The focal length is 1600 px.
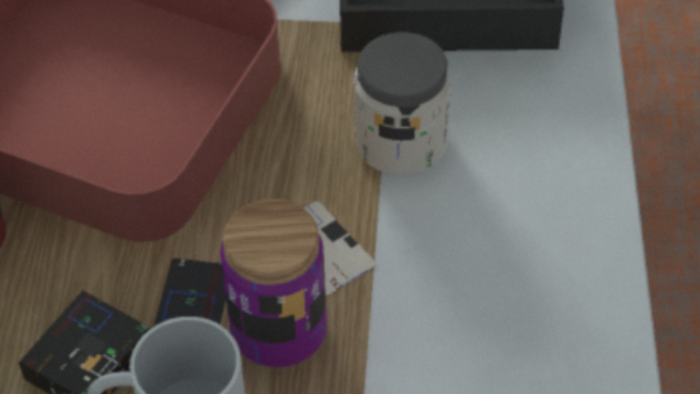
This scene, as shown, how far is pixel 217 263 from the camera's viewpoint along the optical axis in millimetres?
1350

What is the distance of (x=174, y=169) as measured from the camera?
1.410m

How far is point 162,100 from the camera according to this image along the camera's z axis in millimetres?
1461

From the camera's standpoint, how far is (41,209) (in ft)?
4.556

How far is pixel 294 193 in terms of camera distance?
139.6 centimetres

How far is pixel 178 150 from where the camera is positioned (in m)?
1.424

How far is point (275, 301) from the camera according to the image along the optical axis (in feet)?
3.958

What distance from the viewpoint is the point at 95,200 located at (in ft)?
4.391

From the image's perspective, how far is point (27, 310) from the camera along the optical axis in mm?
1324
